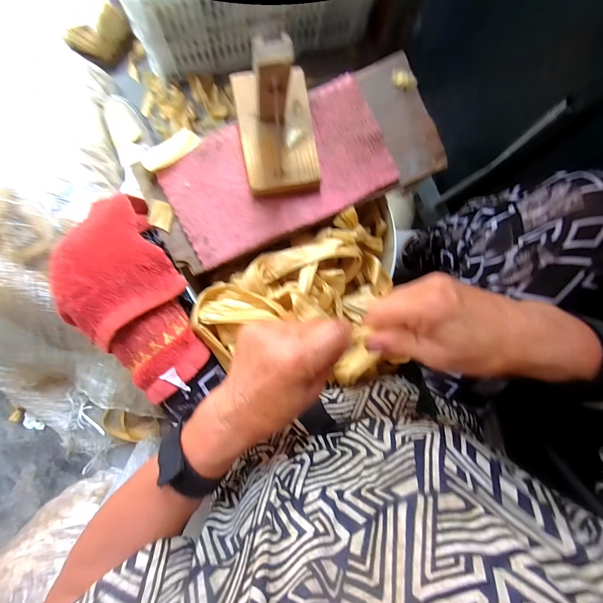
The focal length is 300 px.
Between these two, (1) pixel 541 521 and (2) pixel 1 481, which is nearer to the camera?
(1) pixel 541 521

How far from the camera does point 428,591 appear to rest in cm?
14.9

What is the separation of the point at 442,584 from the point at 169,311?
0.329 m

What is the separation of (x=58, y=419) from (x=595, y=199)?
935 millimetres

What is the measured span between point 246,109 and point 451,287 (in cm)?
32.5

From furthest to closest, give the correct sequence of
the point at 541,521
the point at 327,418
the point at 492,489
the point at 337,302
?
1. the point at 337,302
2. the point at 327,418
3. the point at 492,489
4. the point at 541,521

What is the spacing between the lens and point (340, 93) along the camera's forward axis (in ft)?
1.292

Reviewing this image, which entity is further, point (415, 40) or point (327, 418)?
point (415, 40)

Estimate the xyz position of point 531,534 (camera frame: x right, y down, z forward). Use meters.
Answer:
(0.139, 0.141, 0.177)

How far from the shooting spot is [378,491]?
0.213 metres

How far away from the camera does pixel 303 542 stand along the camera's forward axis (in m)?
0.192

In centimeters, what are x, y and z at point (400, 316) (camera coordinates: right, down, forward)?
(7.2, 1.1, 21.8)

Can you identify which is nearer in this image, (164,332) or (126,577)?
(126,577)

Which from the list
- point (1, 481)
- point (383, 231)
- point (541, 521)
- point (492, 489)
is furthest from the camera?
point (1, 481)

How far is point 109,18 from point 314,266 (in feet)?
2.382

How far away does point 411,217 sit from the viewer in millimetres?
694

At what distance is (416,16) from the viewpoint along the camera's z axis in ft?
2.008

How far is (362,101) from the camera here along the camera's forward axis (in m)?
0.396

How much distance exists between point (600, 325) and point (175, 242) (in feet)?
1.355

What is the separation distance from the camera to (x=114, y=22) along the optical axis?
0.636 m

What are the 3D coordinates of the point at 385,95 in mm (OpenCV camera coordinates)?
(113, -275, 409)

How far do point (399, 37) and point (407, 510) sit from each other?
869mm

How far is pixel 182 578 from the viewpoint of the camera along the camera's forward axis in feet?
0.673
